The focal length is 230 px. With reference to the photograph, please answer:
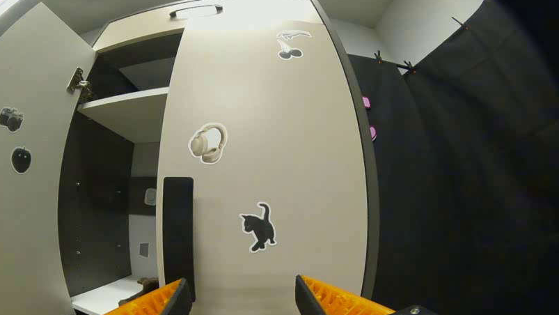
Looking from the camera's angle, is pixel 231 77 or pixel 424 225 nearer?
pixel 231 77

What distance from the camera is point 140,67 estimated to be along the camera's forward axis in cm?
43.7

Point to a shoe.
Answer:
(147, 285)

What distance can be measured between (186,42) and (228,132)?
22.1cm

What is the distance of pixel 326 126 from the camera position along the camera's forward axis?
28.9 cm

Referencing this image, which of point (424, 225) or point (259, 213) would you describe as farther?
point (424, 225)

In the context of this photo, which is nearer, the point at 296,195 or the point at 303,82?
the point at 296,195

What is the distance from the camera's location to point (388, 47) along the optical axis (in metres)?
1.758

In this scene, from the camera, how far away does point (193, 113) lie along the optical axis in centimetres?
27.1

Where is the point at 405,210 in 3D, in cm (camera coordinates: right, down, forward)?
(50.6, 21.5, 74.8)

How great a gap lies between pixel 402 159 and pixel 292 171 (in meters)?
0.750

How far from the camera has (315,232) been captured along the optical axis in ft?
0.811

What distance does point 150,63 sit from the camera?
432 millimetres

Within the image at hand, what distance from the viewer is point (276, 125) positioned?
0.917 ft

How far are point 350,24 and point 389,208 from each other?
7.013 ft

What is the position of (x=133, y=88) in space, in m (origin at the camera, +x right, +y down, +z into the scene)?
(-0.397, -0.235, 0.497)

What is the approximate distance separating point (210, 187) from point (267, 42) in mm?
278

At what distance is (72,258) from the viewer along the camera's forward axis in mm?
235
